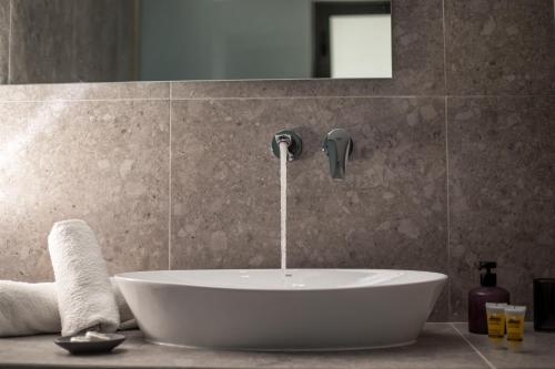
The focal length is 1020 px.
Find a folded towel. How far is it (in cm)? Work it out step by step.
Location: (81, 279)
Endpoints: (66, 221), (94, 329)
Apparent size = √((94 - 66)² + (329 - 221)²) = 112 px
Real size ≈ 22.2 cm
Distance = focal length × real size / apparent size = 1020 × 22.2 / 112 = 202.2 cm
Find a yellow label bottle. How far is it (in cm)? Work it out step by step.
Location: (515, 326)
Endpoints: (515, 306), (515, 350)
Apparent size = 350 - 306 = 44 px
Real size ≈ 8.2 cm
Distance = focal length × real size / apparent size = 1020 × 8.2 / 44 = 190.1 cm
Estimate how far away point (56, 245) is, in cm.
207.6
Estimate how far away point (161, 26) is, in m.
2.382
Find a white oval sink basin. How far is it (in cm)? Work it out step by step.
Location: (282, 307)
Endpoints: (129, 305), (431, 307)
Apparent size = √((431 - 129)² + (307 - 305)²) = 302 px
Real size ≈ 54.2 cm
Distance = focal length × real size / apparent size = 1020 × 54.2 / 302 = 183.1 cm
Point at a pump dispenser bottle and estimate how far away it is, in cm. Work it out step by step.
Location: (484, 297)
Endpoints: (475, 332), (494, 262)
Apparent size = √((494 - 475)² + (332 - 262)²) = 73 px
Real size ≈ 15.1 cm
Distance = focal length × real size / apparent size = 1020 × 15.1 / 73 = 211.0 cm
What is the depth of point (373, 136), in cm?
232.5
